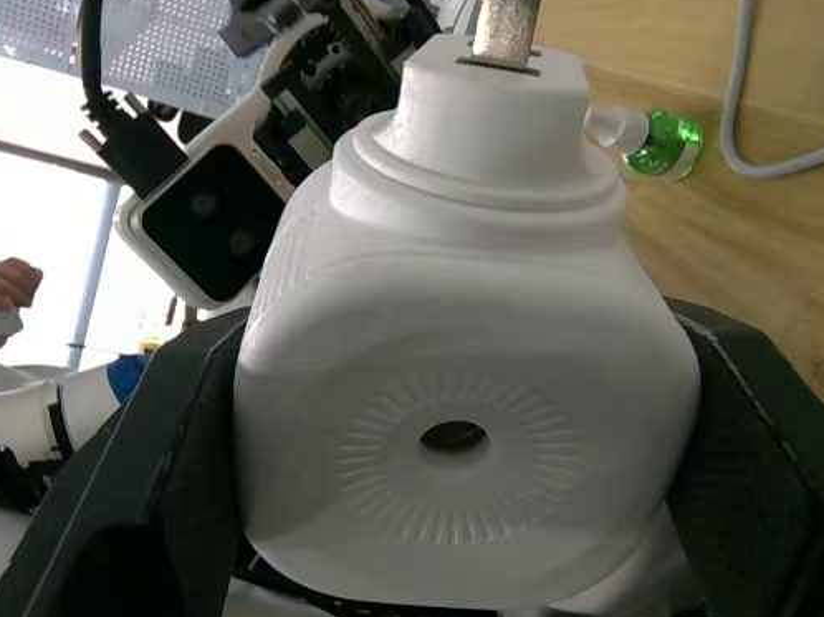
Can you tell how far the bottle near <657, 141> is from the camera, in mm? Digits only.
404
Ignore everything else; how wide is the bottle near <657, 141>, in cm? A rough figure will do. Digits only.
4
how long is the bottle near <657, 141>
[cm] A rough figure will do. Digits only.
6
